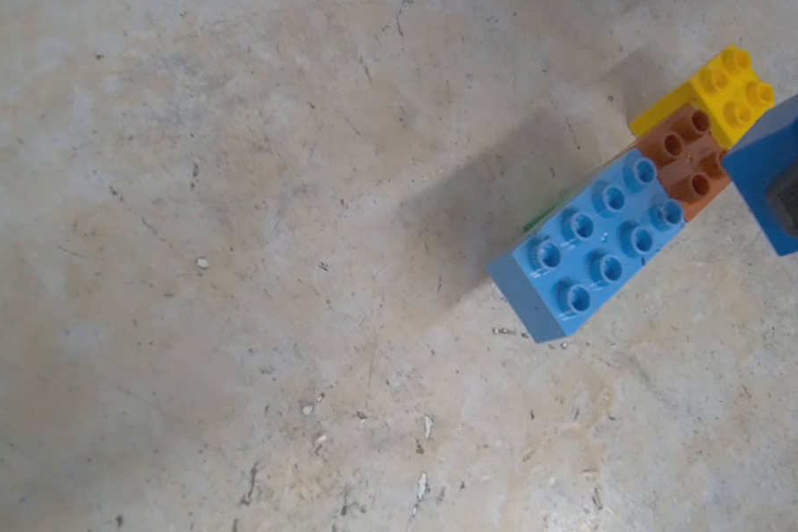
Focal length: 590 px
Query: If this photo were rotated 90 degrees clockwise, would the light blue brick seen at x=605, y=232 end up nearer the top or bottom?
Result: bottom
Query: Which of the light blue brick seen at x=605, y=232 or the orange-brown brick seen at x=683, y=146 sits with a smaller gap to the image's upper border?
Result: the orange-brown brick
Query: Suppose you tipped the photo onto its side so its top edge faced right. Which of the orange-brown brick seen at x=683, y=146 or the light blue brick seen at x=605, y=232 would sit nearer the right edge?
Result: the orange-brown brick
